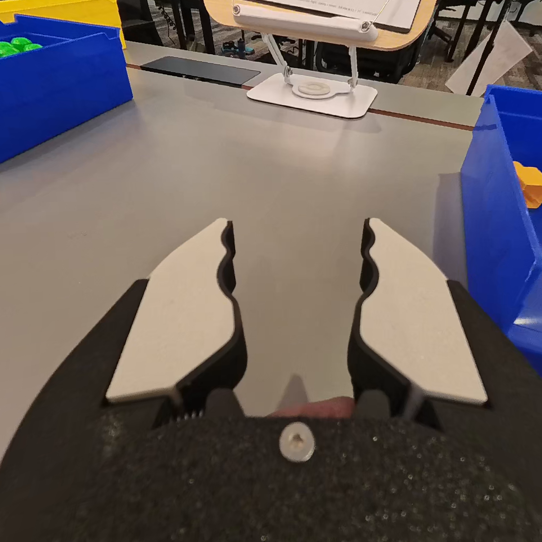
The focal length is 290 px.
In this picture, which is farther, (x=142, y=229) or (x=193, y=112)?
(x=193, y=112)

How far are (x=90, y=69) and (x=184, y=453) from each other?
0.55 meters

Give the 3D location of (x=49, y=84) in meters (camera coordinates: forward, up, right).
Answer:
(0.389, 0.247, -0.286)

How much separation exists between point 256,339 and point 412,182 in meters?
0.27

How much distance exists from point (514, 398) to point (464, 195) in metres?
0.32

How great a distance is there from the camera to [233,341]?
0.07 m

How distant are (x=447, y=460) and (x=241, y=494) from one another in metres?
0.03

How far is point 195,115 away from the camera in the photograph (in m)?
0.47

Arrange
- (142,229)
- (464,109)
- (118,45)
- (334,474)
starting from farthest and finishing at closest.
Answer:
(464,109), (118,45), (142,229), (334,474)

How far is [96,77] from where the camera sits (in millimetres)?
439

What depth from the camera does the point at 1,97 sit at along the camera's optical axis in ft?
1.16

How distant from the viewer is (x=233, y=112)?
47.7 cm

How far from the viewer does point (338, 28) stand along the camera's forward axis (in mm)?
347

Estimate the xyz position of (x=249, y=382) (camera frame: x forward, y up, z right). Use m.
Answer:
(0.204, -0.072, -0.012)

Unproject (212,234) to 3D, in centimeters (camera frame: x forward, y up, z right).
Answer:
(11.3, 1.5, -2.2)

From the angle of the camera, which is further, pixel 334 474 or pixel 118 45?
pixel 118 45

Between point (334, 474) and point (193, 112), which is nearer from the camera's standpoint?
point (334, 474)

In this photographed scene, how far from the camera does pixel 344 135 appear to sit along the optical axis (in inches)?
16.45

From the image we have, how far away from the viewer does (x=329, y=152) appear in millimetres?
389

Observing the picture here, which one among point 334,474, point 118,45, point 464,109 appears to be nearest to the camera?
point 334,474

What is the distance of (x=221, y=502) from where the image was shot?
4.7 centimetres

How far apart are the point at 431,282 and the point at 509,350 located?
2.6 cm

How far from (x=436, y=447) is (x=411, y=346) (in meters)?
0.02
